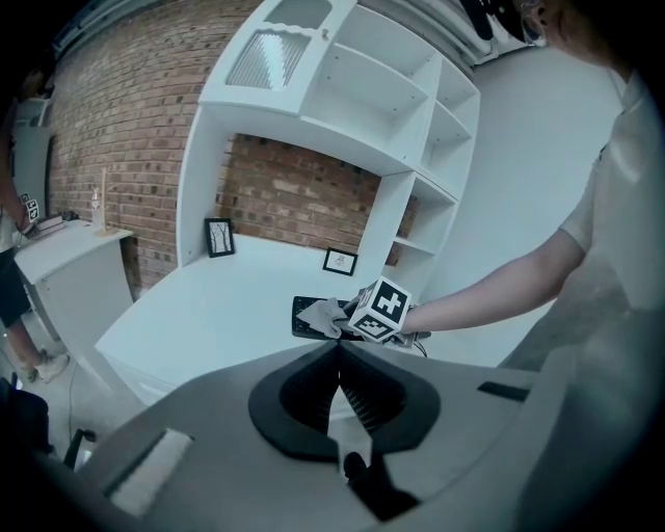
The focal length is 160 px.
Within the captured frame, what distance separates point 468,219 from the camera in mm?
776

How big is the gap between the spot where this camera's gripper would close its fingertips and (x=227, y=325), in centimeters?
31.6

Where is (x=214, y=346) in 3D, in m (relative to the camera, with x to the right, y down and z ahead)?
(-0.230, 0.158, 0.236)

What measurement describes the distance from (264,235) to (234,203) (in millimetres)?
212

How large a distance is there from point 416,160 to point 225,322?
2.423 ft

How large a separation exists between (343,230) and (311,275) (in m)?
0.32

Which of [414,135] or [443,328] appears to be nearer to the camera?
[443,328]

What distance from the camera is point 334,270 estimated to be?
76.7 cm

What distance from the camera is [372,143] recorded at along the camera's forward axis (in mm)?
407

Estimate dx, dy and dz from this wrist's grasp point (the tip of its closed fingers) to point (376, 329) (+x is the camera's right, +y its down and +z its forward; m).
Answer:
(0.059, 0.054, 0.130)

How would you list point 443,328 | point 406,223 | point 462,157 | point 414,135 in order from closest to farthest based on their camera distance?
point 443,328 < point 414,135 < point 462,157 < point 406,223

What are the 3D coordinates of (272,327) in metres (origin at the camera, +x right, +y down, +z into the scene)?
(-0.145, 0.148, 0.336)

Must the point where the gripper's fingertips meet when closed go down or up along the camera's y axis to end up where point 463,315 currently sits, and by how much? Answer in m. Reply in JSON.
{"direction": "down", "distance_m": 0.027}

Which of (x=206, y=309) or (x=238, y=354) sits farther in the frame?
(x=206, y=309)

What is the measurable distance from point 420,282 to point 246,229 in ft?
2.91

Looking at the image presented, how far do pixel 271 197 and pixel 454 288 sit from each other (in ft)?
3.73

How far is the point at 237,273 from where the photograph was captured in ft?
1.62

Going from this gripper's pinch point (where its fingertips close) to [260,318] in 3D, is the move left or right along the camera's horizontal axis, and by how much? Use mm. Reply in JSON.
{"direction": "left", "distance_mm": 189}

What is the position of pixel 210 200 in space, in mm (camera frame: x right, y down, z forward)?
(-501, -258, 507)

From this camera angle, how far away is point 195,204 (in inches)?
16.39

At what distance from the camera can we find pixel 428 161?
699 millimetres

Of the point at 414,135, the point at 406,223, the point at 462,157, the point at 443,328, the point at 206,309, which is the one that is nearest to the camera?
the point at 443,328

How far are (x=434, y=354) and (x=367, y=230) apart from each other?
1.891 ft

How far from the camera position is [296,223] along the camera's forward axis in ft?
2.46

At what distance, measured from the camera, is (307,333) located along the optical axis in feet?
1.10

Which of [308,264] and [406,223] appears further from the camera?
[406,223]

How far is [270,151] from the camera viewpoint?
58.7cm
